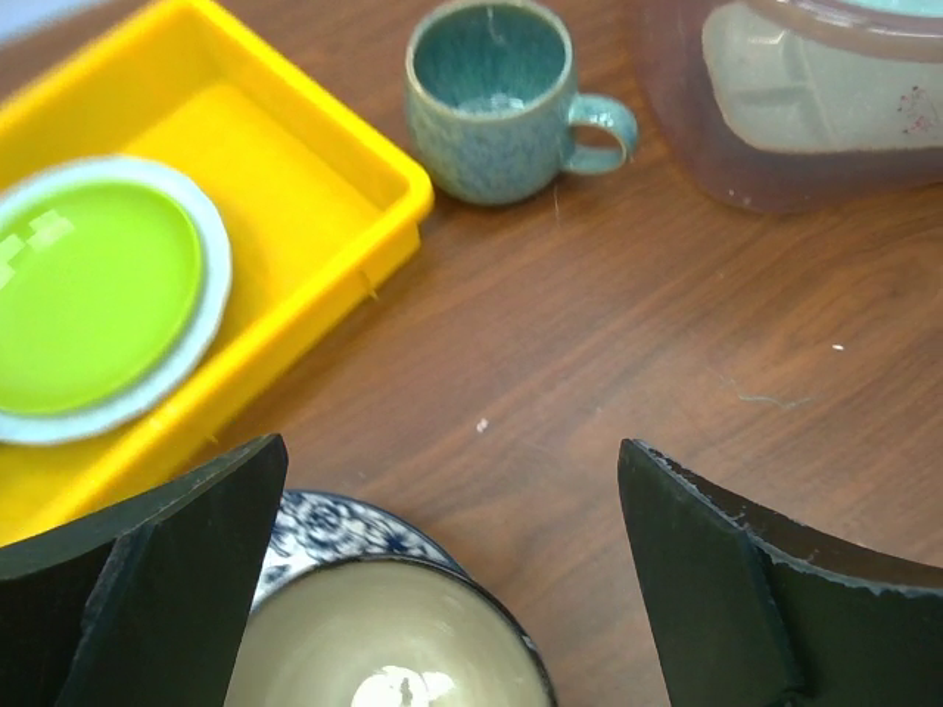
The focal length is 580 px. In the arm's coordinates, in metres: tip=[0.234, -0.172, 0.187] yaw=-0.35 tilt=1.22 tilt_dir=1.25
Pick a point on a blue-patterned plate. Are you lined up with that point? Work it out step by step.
Blue-patterned plate: pixel (318, 529)
Going straight down, the gripper lands at: (485, 522)
Gap right in the image ≈ -0.076 m
Gap up in the image ≈ -0.008 m
Image right, in the arm's axes = (cos(yaw), sin(yaw)) = (cos(-0.35), sin(-0.35)) = (0.939, -0.343)
Image up, in the arm's axes = (-sin(yaw), cos(yaw)) = (0.343, 0.939)
Move = gap right * image right + gap up * image up = -0.076 * (0.939, -0.343) + (-0.008) * (0.343, 0.939) = (-0.074, 0.019) m
Target = tip + move = (0.234, -0.172) + (-0.074, 0.019) = (0.160, -0.153) m
Distance to move = sqrt((-0.074)^2 + 0.019^2) = 0.076 m
Lined up (within 0.02 m)? 0.076 >= 0.02, so no
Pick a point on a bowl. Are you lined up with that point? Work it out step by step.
Bowl: pixel (380, 629)
Going straight down, the gripper lands at: (485, 522)
Gap right in the image ≈ -0.037 m
Gap up in the image ≈ -0.048 m
Image right, in the arm's axes = (cos(yaw), sin(yaw)) = (cos(-0.35), sin(-0.35)) = (0.939, -0.343)
Image up, in the arm's axes = (-sin(yaw), cos(yaw)) = (0.343, 0.939)
Move = gap right * image right + gap up * image up = -0.037 * (0.939, -0.343) + (-0.048) * (0.343, 0.939) = (-0.051, -0.032) m
Target = tip + move = (0.234, -0.172) + (-0.051, -0.032) = (0.183, -0.204) m
Distance to move = sqrt((-0.051)^2 + (-0.032)^2) = 0.060 m
Lined up (within 0.02 m)? 0.060 >= 0.02, so no
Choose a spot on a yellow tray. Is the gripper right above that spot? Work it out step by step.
Yellow tray: pixel (318, 198)
Going straight down, the gripper lands at: (485, 522)
Gap right in the image ≈ -0.112 m
Gap up in the image ≈ 0.210 m
Image right, in the arm's axes = (cos(yaw), sin(yaw)) = (cos(-0.35), sin(-0.35)) = (0.939, -0.343)
Image up, in the arm's axes = (-sin(yaw), cos(yaw)) = (0.343, 0.939)
Move = gap right * image right + gap up * image up = -0.112 * (0.939, -0.343) + 0.210 * (0.343, 0.939) = (-0.033, 0.236) m
Target = tip + move = (0.234, -0.172) + (-0.033, 0.236) = (0.201, 0.064) m
Distance to move = sqrt((-0.033)^2 + 0.236^2) = 0.238 m
Lined up (within 0.02 m)? 0.238 >= 0.02, so no
